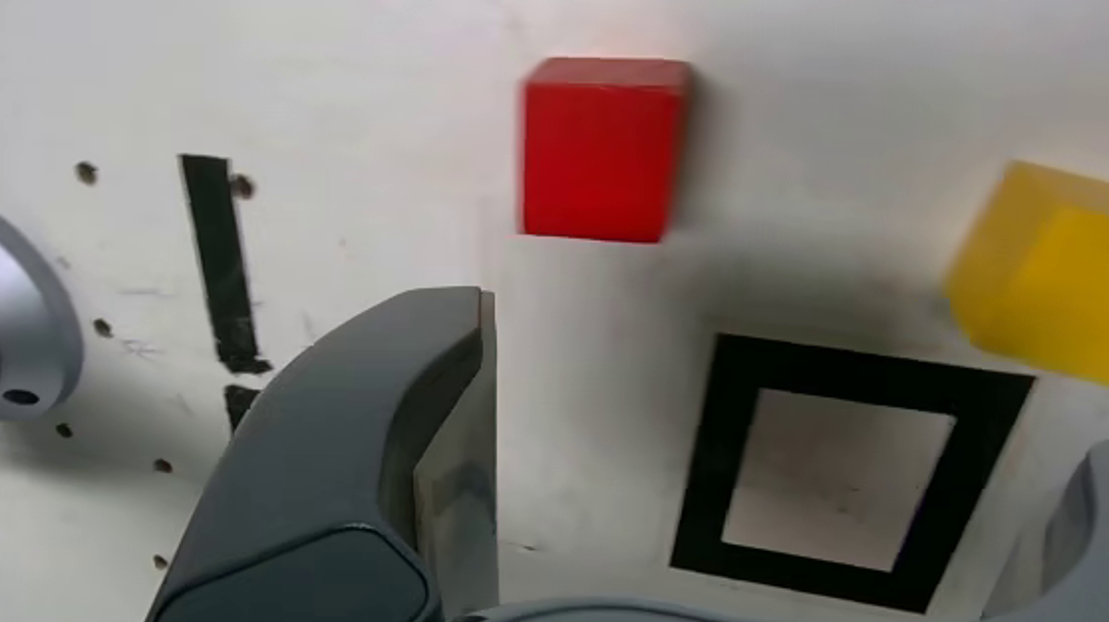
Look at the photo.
Suppose the red cube @ 603,120 stays put and the yellow cube @ 1026,285 is blown away from it. Would the yellow cube @ 1026,285 drift to the right in the photo?
=> Yes.
In this frame rotated by 180 degrees, is the red cube @ 603,120 to the right or left of the yellow cube @ 1026,285?
=> Right.
